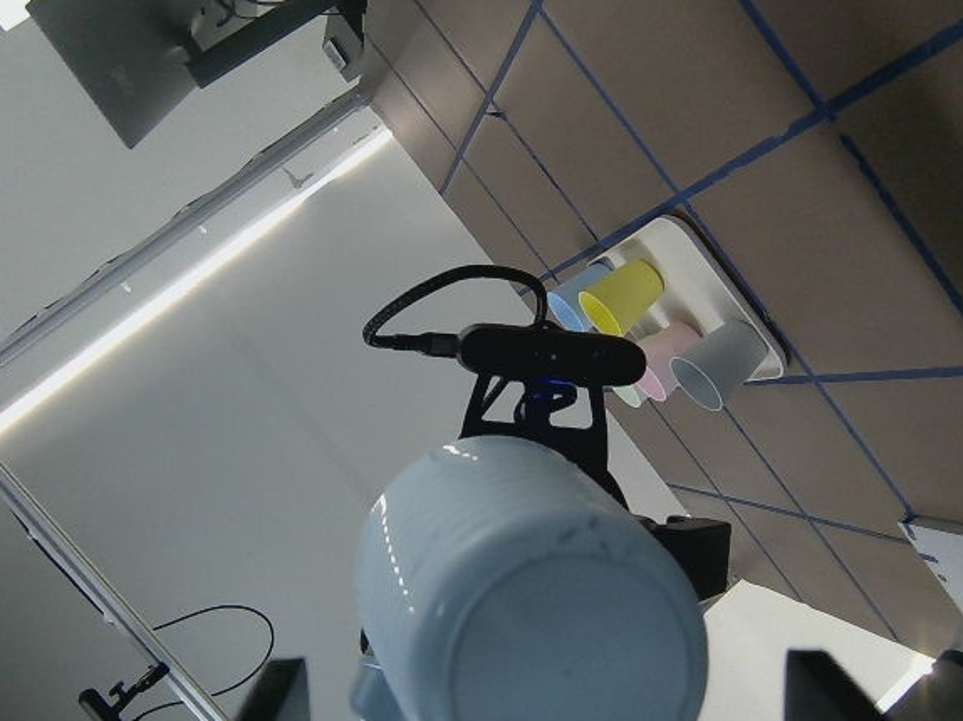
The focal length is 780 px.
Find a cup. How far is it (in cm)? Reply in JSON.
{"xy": [722, 361], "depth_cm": 82.9}
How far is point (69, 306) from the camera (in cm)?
136.8
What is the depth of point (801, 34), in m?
0.532
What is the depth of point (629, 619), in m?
0.144
